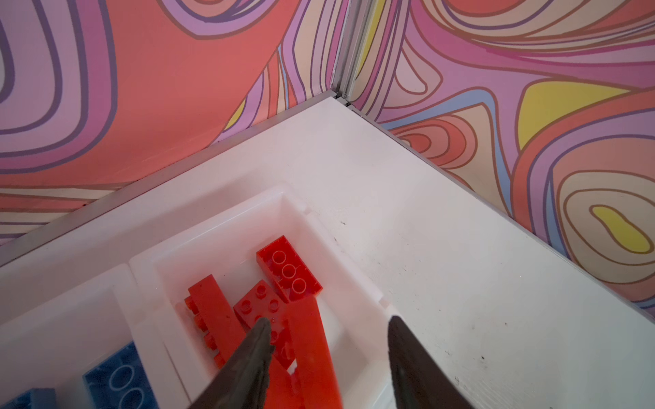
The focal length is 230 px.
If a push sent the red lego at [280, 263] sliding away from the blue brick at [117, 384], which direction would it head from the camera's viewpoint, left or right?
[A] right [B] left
[A]
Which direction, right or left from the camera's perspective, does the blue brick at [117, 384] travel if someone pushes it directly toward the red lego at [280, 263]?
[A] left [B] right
[B]
